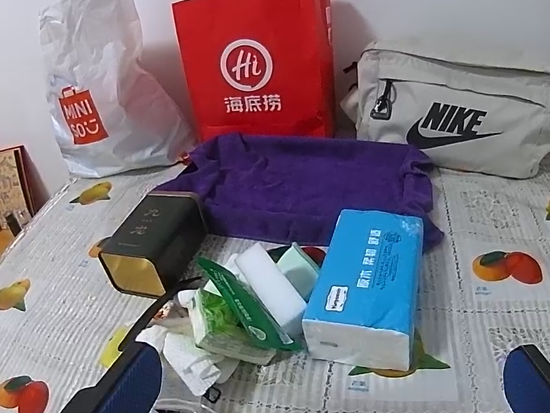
(1) relative to the purple towel near (305, 183), is the blue tissue pack down or up in the photo
Format: JSON
Solution: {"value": "down"}
(2) If the purple towel near (305, 183) stays put, does the dark tin near (157, 242) need a nudge closer to the camera or farther from the camera to meet it? Format: JSON
Solution: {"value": "farther"}
(3) Quick one: the blue tissue pack wider than 40 mm? Format: JSON
Solution: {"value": true}
